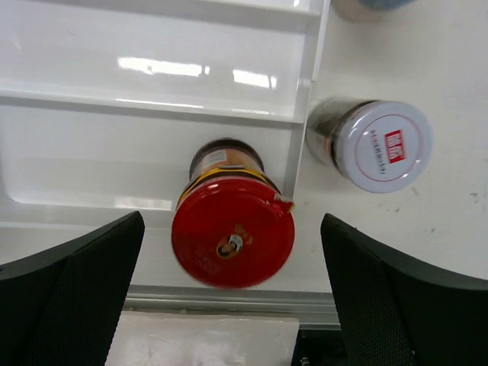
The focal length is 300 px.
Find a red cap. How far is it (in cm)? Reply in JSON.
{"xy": [232, 232], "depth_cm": 15.1}
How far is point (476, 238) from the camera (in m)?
0.330
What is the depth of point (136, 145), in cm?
26.9
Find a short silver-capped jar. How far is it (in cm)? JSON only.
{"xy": [382, 145], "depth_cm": 19.1}
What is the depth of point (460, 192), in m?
0.311
